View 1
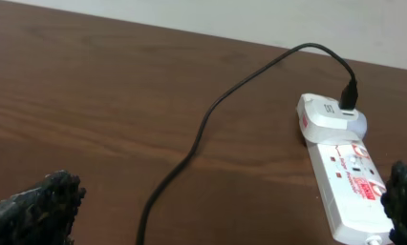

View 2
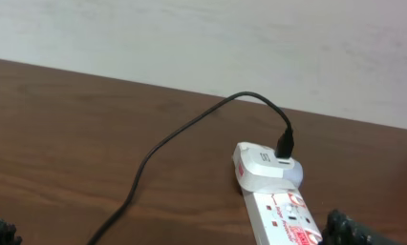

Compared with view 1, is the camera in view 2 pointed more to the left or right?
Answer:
right
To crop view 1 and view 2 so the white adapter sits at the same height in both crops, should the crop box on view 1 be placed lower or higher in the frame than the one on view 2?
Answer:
higher
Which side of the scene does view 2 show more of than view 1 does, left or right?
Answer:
right
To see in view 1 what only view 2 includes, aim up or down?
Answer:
up
